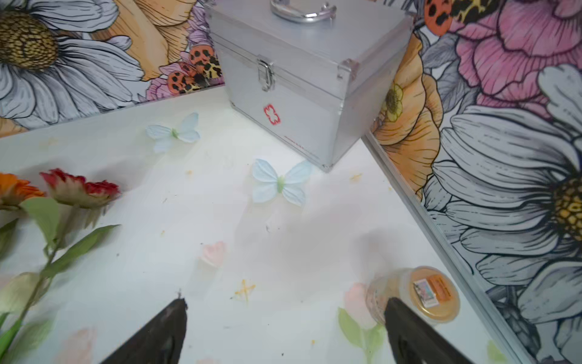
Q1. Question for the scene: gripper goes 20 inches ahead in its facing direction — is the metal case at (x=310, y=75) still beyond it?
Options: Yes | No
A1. No

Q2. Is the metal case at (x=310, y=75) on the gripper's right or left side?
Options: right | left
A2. right

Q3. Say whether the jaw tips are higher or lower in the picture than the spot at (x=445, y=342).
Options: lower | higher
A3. higher

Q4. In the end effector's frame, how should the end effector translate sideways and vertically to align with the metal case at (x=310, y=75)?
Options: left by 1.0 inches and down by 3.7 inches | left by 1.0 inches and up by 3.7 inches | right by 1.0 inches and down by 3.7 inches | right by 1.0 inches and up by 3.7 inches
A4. right by 1.0 inches and up by 3.7 inches

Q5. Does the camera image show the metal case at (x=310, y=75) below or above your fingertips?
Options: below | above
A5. above

